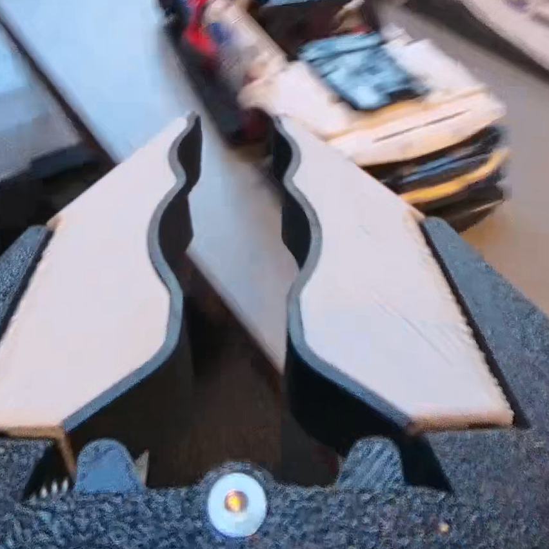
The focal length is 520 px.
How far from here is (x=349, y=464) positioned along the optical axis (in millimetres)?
65

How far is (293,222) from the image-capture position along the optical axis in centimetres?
10.6

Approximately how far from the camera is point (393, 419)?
0.229 ft

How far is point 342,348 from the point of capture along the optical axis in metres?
0.077

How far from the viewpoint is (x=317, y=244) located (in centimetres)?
9.3

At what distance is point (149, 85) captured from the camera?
332 millimetres

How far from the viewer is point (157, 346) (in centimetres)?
7.4

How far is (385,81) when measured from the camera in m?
0.265

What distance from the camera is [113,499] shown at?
0.057m
